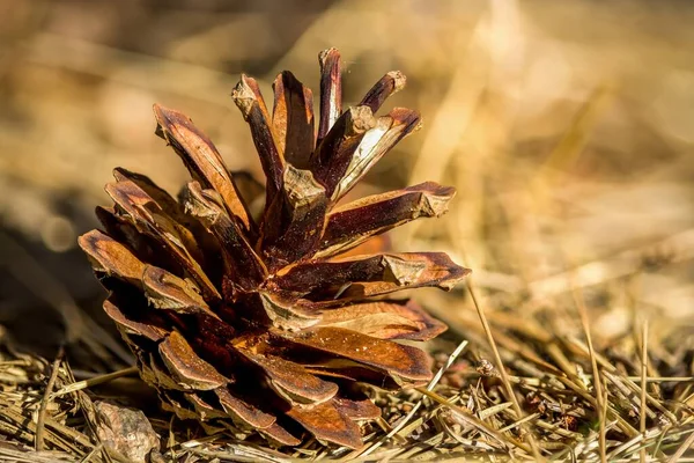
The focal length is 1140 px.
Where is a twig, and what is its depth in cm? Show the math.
Position in the image: (416, 405)
Edges: (355, 457), (466, 340)
Apparent size = sqrt((466 - 355)^2 + (457 - 340)^2) = 161 px
Actual size ≈ 2.1 cm
Depth = focal length * actual size / apparent size = 1140 * 2.1 / 161 = 14.9 cm
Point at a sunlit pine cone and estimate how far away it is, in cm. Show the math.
Position in the image: (274, 267)
Edges: (212, 424), (337, 52)
Apparent size = sqrt((337 - 212)^2 + (424 - 52)^2) = 392 px
Actual size ≈ 5.0 cm
Depth = focal length * actual size / apparent size = 1140 * 5.0 / 392 = 14.5 cm
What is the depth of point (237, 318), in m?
0.146
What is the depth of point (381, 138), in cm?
14.5
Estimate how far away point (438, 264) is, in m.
0.146
